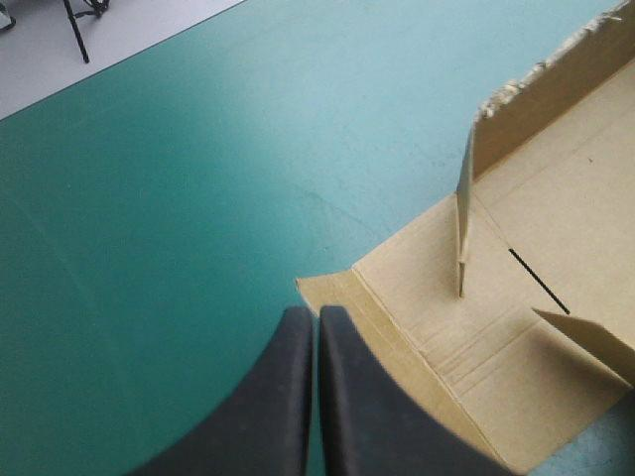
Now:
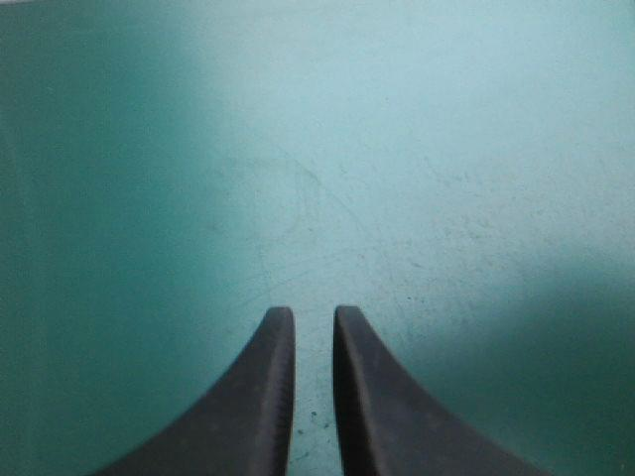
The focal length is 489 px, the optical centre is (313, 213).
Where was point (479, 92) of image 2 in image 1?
[454, 59]
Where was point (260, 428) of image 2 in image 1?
on the gripper
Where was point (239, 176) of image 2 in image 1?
[252, 216]
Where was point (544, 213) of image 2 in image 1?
[544, 165]
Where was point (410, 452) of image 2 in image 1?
on the gripper
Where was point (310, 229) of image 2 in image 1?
[325, 247]
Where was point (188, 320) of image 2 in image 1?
[243, 359]
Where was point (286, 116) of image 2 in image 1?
[278, 145]
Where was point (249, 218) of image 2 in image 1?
[270, 253]
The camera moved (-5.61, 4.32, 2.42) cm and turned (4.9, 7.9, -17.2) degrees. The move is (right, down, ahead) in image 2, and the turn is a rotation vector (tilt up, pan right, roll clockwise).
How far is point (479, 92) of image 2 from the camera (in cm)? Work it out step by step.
Same point in image 1: (454, 59)
Lens distortion: small
With the camera's turn undone = (454, 59) rotated by (-4.9, -7.9, 17.2) degrees = (413, 144)
Shift in x = 413 - 479 = -66 px
Pixels from centre = 413 - 313 = 100 px
Depth = (focal length * move right - pixels from centre * move ahead) / shift = (489 * (-5.61) - 100 * 2.42) / (-66) = (-2743.29 - 242) / (-66) = -2985.29 / (-66) = 45.2 cm
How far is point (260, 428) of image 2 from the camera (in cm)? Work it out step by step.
Same point in image 1: it moves with the camera, so can't triangulate
Estimated depth ~ 6.8 cm
